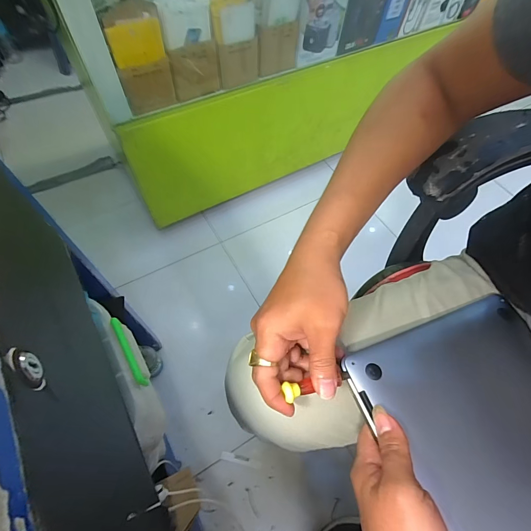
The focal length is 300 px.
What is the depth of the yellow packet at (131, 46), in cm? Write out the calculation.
Edges: (110, 48), (162, 38)
Actual size ≈ 10.8 cm
Size in pixels = √((162 − 110)² + (48 − 38)²) = 53 px
Depth = focal length × actual size / size in pixels = 300 × 10.8 / 53 = 61.1 cm
